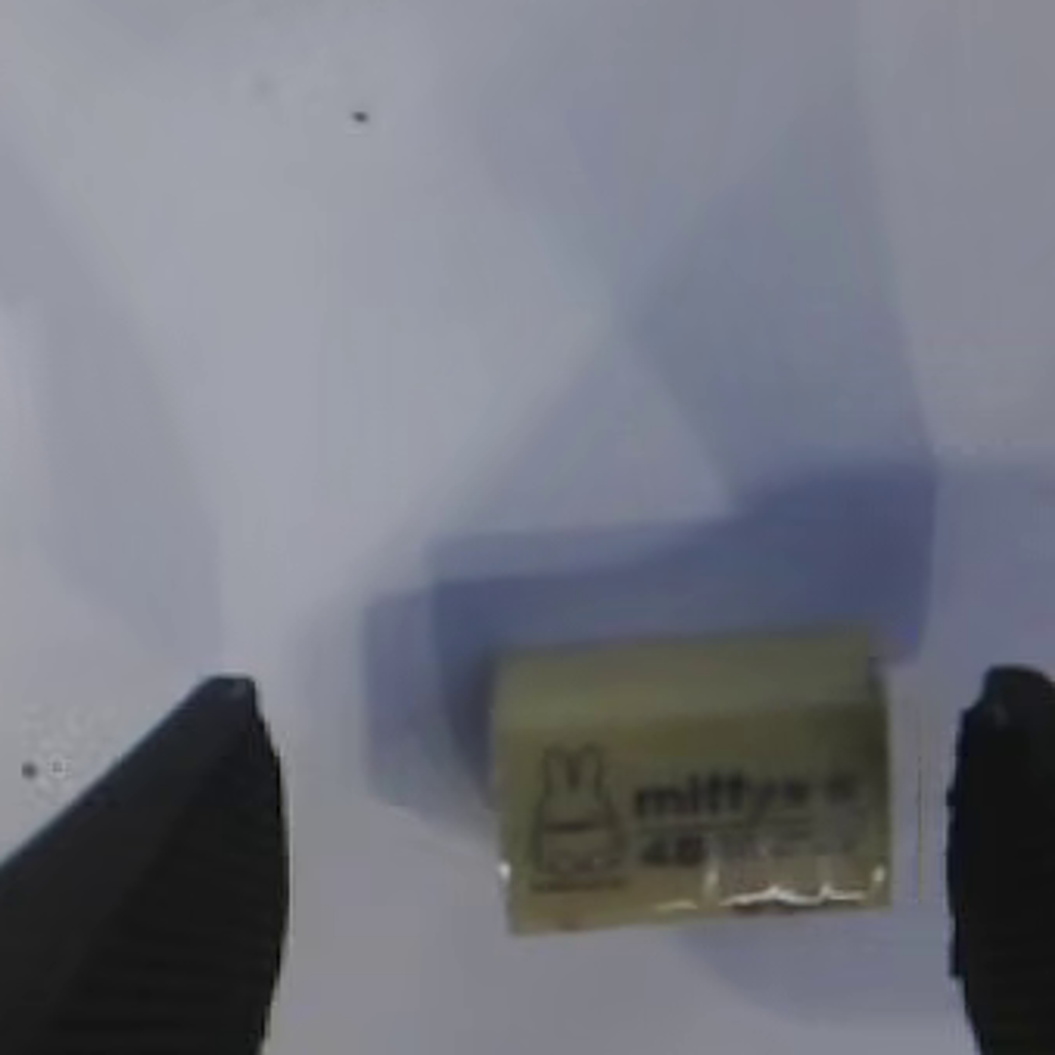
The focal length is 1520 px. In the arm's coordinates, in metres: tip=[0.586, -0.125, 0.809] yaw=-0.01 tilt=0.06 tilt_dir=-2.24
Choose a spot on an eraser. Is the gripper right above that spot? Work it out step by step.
Eraser: pixel (692, 823)
Spot straight below the gripper: (611, 718)
Error right in the image ≈ 0.007 m
Error up in the image ≈ -0.009 m
Image right, in the arm's axes = (cos(yaw), sin(yaw)) = (cos(-0.01), sin(-0.01)) = (1.000, -0.010)
Image up, in the arm's axes = (-sin(yaw), cos(yaw)) = (0.010, 1.000)
Move = error right * image right + error up * image up = 0.007 * (1.000, -0.010) + (-0.009) * (0.010, 1.000) = (0.007, -0.009) m
New position = tip + move = (0.586, -0.125) + (0.007, -0.009) = (0.593, -0.134) m
Length of the move = sqrt(0.007^2 + (-0.009)^2) = 0.011 m
Lined up (within 0.02 m)? 0.011 < 0.02, so yes
